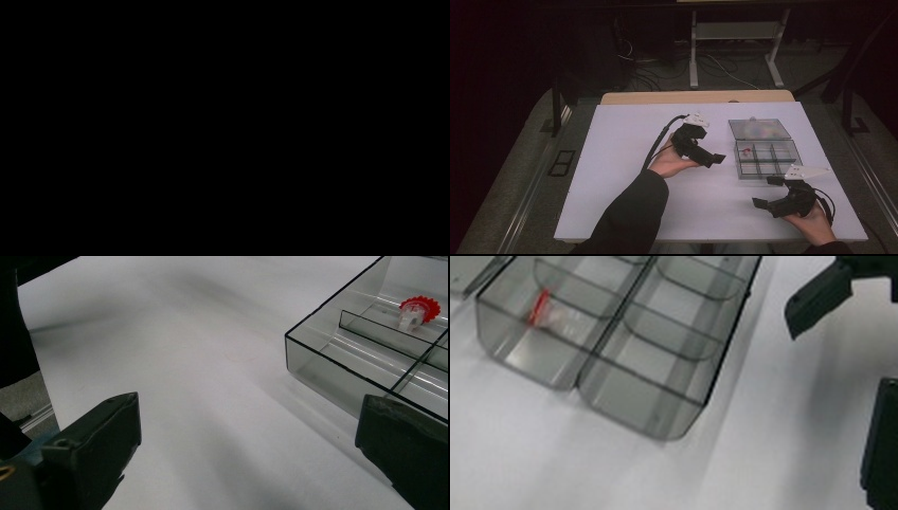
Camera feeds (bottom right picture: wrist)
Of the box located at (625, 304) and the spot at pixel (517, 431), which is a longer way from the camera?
the box located at (625, 304)
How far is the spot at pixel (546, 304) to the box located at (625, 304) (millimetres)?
50mm
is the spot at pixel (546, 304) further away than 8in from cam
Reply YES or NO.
YES
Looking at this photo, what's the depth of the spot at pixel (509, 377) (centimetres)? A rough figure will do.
26cm
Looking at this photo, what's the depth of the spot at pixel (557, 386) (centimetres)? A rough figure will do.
26cm
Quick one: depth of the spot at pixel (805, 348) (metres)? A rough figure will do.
0.34m
